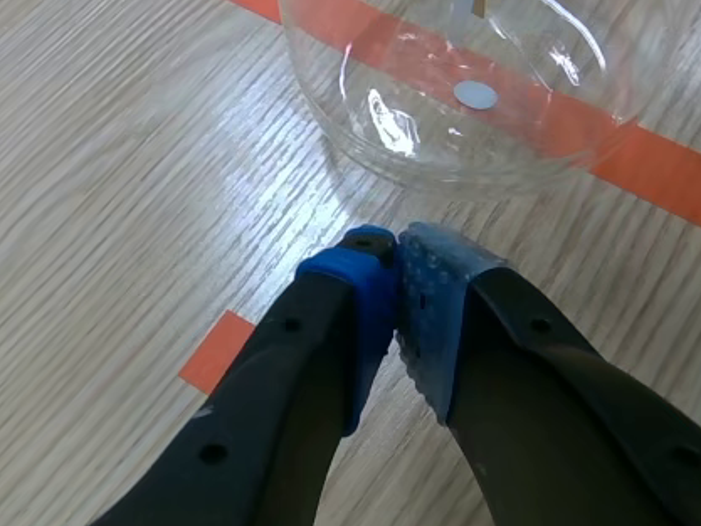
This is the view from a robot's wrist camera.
**Check whether the distance from the camera to pixel (41, 274) is below 30 cm. Return JSON.**
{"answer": true}

**What's the distance between pixel (587, 96) and pixel (375, 31)? Measure in cm. Return JSON.**
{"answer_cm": 6.5}

**What's the range from the camera to pixel (587, 96)? Measure in cm. Return JSON.**
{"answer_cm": 17.8}

